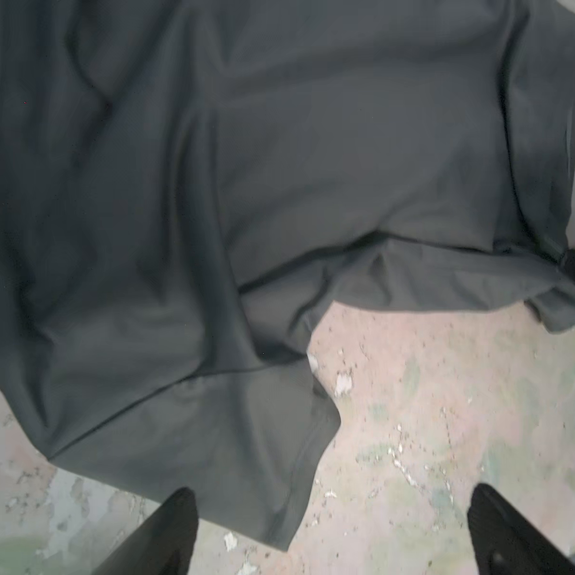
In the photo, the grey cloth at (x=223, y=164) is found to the left of the gripper.
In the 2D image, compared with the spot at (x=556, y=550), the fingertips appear higher.
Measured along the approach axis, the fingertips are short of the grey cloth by 19.4 cm.
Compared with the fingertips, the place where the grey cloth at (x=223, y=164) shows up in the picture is higher.
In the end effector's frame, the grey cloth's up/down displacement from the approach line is 7.3 cm up.
